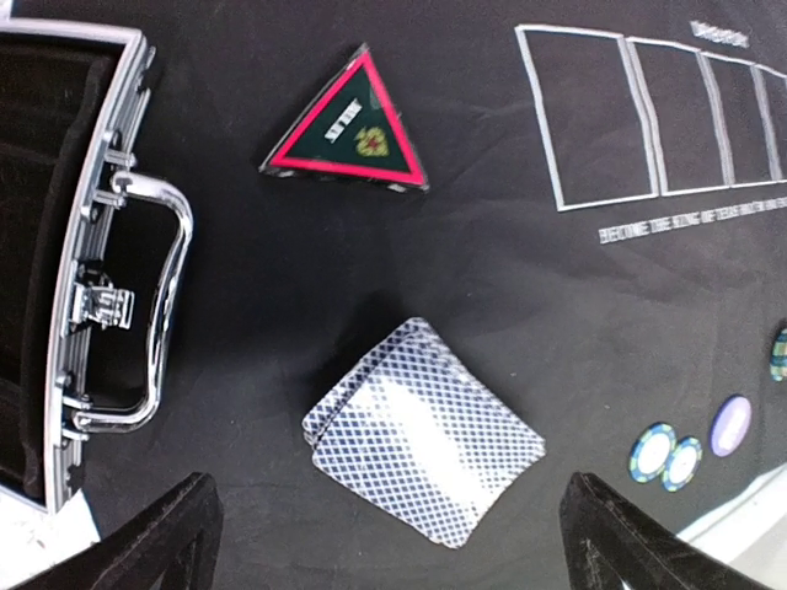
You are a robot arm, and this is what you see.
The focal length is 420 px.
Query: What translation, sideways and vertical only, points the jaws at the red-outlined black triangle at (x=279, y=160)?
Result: left by 4.3 cm; up by 6.6 cm
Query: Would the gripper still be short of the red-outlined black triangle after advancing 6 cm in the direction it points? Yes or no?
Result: yes
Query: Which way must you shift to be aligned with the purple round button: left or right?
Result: right
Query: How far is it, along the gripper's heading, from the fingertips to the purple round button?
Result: 10.4 cm
